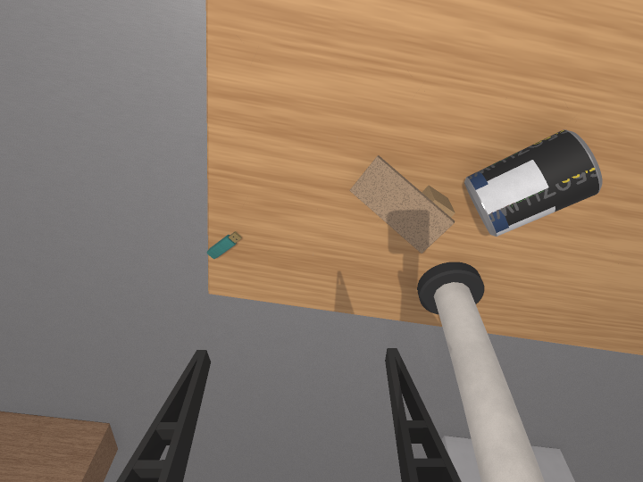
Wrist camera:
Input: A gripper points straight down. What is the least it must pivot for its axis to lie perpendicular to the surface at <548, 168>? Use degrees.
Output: Approximately 48 deg.
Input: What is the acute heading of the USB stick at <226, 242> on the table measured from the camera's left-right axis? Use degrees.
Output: Approximately 39 deg.
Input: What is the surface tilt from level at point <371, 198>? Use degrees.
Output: Approximately 25 deg.
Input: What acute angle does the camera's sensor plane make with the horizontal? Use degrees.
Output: Approximately 37 deg.
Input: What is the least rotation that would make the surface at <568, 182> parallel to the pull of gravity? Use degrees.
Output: Approximately 75 deg.
